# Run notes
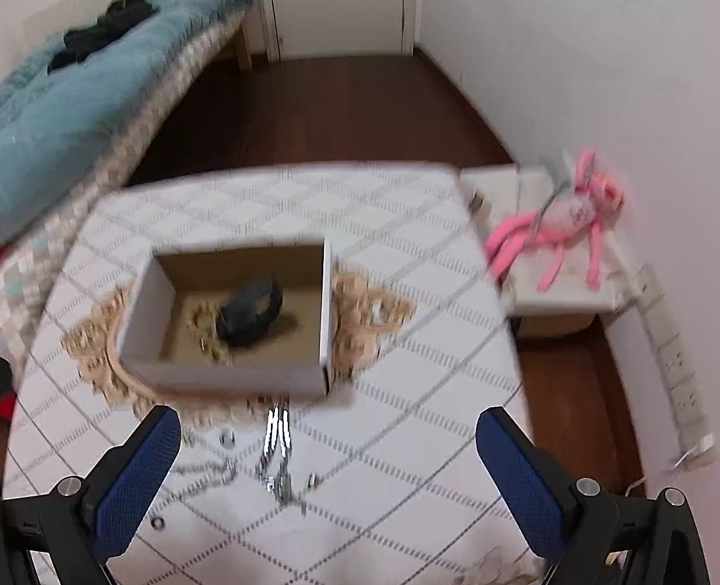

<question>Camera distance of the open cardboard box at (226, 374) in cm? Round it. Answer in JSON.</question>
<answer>{"estimate_cm": 26}</answer>
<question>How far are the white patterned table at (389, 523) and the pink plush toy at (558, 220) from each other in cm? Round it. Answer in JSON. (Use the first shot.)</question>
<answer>{"estimate_cm": 73}</answer>
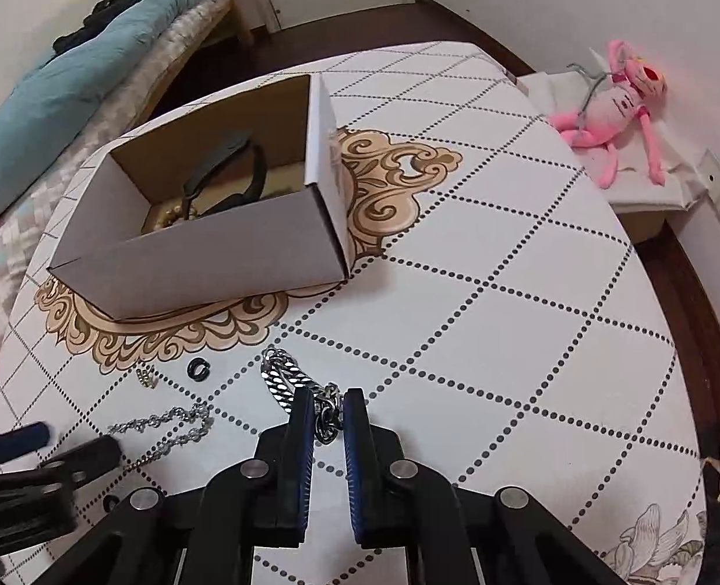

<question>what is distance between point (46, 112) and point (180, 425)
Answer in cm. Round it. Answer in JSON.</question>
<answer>{"estimate_cm": 57}</answer>
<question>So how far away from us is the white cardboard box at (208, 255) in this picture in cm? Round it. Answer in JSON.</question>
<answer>{"estimate_cm": 17}</answer>
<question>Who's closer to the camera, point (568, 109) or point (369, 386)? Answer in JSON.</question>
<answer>{"estimate": "point (369, 386)"}</answer>
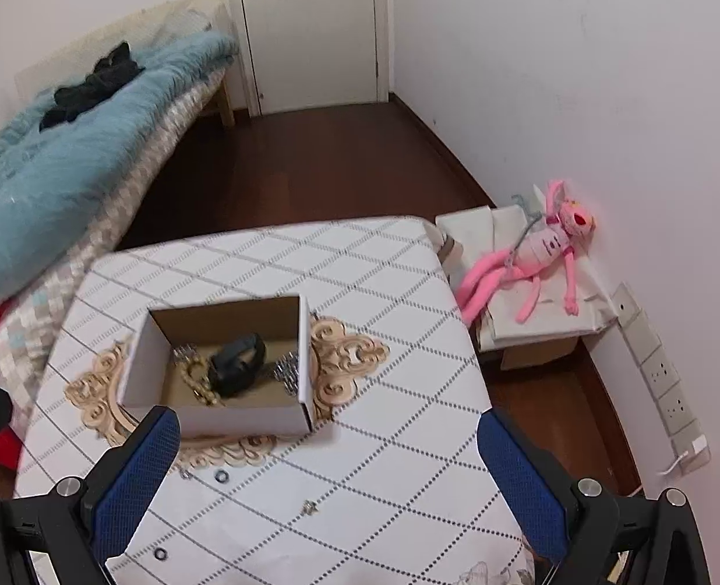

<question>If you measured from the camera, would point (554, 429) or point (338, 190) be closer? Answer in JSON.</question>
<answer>{"estimate": "point (554, 429)"}</answer>
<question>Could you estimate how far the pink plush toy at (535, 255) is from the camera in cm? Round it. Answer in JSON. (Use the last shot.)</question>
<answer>{"estimate_cm": 78}</answer>
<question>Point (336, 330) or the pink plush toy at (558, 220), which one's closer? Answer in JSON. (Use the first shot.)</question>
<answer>{"estimate": "point (336, 330)"}</answer>
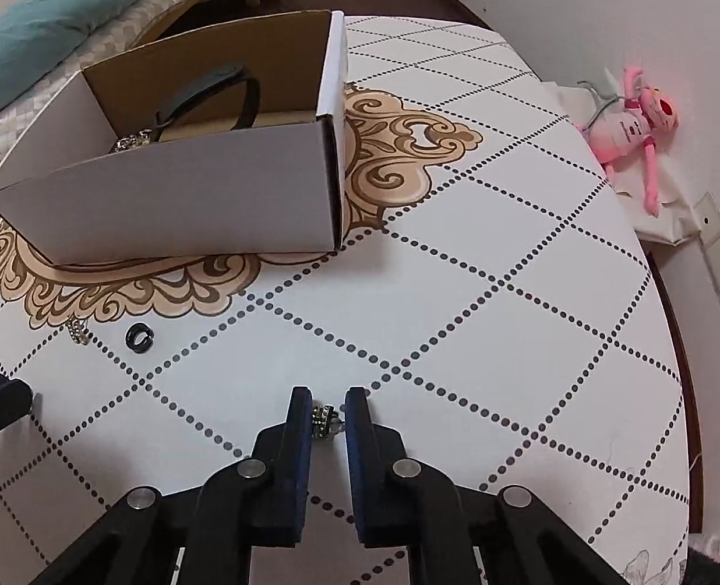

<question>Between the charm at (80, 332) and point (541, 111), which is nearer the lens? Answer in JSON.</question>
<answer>{"estimate": "charm at (80, 332)"}</answer>
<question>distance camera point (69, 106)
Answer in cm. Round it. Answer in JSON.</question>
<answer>{"estimate_cm": 15}</answer>
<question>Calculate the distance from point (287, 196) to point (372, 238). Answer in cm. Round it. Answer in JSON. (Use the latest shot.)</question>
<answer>{"estimate_cm": 5}</answer>
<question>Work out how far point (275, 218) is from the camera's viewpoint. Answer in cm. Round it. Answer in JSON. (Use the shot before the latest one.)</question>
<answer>{"estimate_cm": 131}</answer>
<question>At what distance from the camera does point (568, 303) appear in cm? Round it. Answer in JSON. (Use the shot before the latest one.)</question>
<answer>{"estimate_cm": 72}</answer>
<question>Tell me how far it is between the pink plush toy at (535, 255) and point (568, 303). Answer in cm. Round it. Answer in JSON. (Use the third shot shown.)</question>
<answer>{"estimate_cm": 14}</answer>
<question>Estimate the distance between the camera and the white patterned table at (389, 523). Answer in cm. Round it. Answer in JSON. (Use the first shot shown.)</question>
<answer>{"estimate_cm": 24}</answer>
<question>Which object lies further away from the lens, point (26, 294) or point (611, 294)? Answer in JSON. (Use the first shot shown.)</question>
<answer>{"estimate": "point (611, 294)"}</answer>
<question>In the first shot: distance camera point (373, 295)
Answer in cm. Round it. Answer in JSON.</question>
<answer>{"estimate_cm": 37}</answer>
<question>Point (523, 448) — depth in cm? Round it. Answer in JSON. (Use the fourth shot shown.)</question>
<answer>{"estimate_cm": 12}</answer>
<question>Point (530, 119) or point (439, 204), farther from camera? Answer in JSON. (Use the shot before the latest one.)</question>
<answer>{"estimate": "point (439, 204)"}</answer>
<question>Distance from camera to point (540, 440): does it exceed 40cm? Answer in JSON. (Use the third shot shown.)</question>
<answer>{"estimate": true}</answer>
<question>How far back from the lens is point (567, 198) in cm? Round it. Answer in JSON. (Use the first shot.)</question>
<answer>{"estimate_cm": 72}</answer>
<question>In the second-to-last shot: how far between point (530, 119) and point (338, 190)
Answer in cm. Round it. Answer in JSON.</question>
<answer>{"estimate_cm": 82}</answer>
